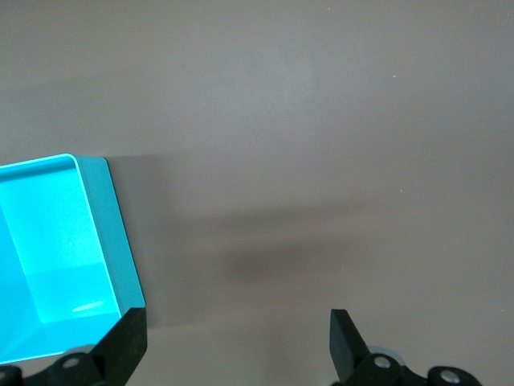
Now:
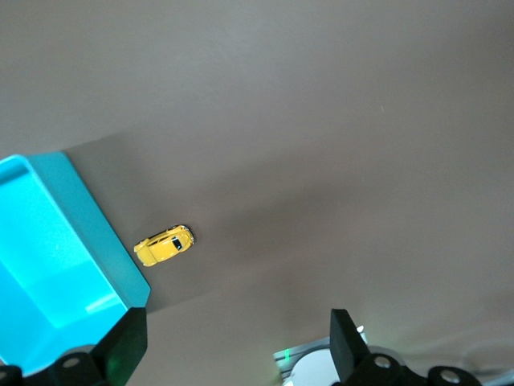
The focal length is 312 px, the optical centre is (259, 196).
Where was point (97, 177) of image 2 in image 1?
[128, 188]
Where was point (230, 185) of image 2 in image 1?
[245, 223]
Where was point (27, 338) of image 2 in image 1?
[14, 326]
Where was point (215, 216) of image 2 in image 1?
[225, 249]
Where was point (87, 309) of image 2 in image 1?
[75, 310]
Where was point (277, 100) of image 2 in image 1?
[306, 159]
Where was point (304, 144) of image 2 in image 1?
[322, 202]
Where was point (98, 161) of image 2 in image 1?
[133, 174]
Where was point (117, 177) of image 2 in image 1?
[146, 192]
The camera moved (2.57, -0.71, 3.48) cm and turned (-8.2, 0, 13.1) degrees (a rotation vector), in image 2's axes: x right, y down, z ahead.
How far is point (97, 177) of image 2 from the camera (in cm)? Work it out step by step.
Match in image 1: (128, 188)
Lens distortion: small
Corrected for the turn = (128, 188) rotated by (8.2, 0, -13.1) degrees = (124, 174)
Shift in x = 124 - 97 = 27 px
Pixels from centre = 124 - 259 = -135 px
Depth = (focal length * move right - pixels from centre * move ahead) / shift = (312 * 2.57 - (-135) * 3.48) / 27 = (801.84 - (-469.8)) / 27 = 1271.64 / 27 = 47.1 cm
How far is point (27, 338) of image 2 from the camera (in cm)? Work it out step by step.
Match in image 1: (14, 326)
Lens distortion: small
Corrected for the turn = (14, 326) rotated by (8.2, 0, -13.1) degrees = (57, 325)
Shift in x = 57 - 27 = 30 px
Pixels from centre = 57 - 259 = -202 px
Depth = (focal length * move right - pixels from centre * move ahead) / shift = (312 * 2.57 - (-202) * 3.48) / 30 = (801.84 - (-702.96)) / 30 = 1504.8 / 30 = 50.2 cm
